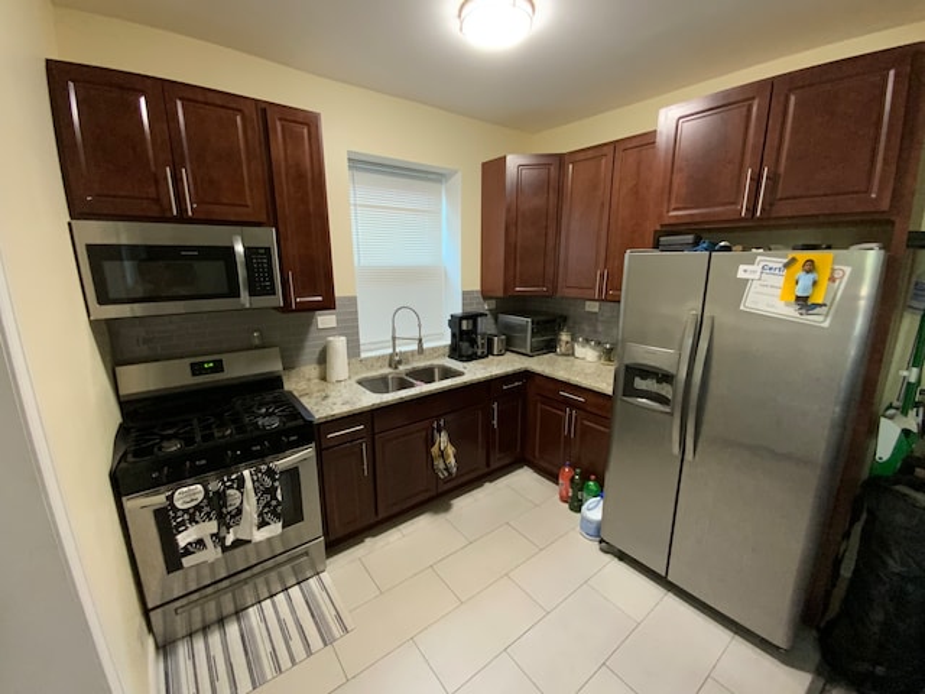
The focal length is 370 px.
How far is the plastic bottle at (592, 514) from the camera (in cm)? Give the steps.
Edge pixels: (593, 497), (590, 540)
Real span ≈ 25.8 cm
Span in pixels = √((593 - 590)² + (540 - 497)²) = 43 px
Distance = focal length × real span / span in pixels = 370 × 25.8 / 43 = 222.0 cm
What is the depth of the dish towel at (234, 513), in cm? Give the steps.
Edge pixels: (234, 473), (233, 544)
Real span ≈ 30.2 cm
Span in pixels = √((234 - 233)² + (544 - 473)²) = 71 px
Distance = focal length × real span / span in pixels = 370 × 30.2 / 71 = 157.4 cm
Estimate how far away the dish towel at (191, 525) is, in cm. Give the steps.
Edge pixels: (186, 485), (203, 562)
Real span ≈ 32.1 cm
Span in pixels = √((203 - 186)² + (562 - 485)²) = 79 px
Distance = focal length × real span / span in pixels = 370 × 32.1 / 79 = 150.3 cm
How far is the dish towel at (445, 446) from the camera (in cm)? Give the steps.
Edge pixels: (436, 421), (449, 479)
Real span ≈ 37.4 cm
Span in pixels = √((449 - 436)² + (479 - 421)²) = 59 px
Distance = focal length × real span / span in pixels = 370 × 37.4 / 59 = 234.5 cm
